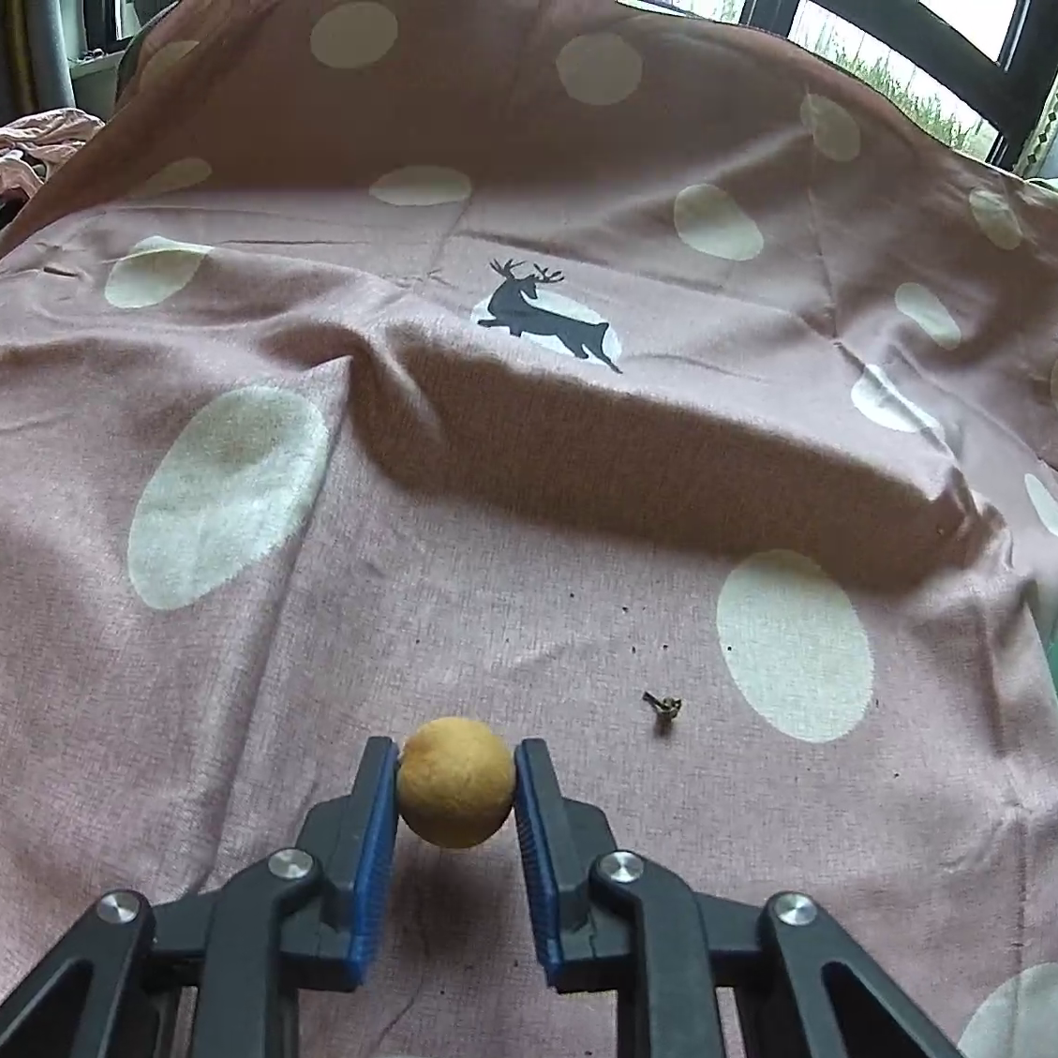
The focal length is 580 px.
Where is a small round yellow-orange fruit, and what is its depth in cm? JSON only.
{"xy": [456, 797], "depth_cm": 10.2}
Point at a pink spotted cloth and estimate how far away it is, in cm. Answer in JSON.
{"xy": [84, 656], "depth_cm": 12.7}
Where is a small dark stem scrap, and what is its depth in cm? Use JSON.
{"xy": [662, 703], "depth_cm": 14.9}
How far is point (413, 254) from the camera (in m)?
0.25
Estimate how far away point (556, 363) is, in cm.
16.9
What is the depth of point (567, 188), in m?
0.30
